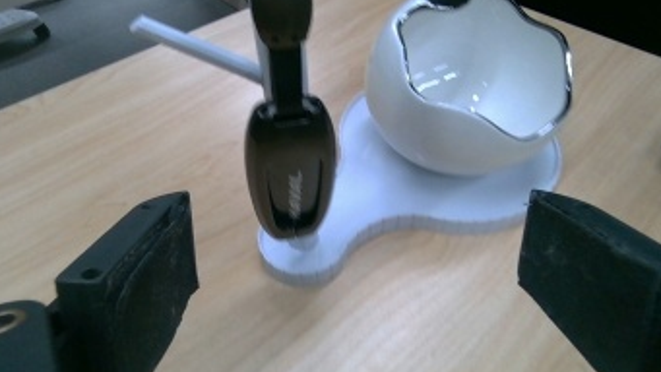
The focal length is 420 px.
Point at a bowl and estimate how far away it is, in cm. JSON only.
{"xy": [470, 64], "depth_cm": 32.6}
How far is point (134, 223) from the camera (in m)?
0.08
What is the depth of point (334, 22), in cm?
48.1
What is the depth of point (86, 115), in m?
0.38
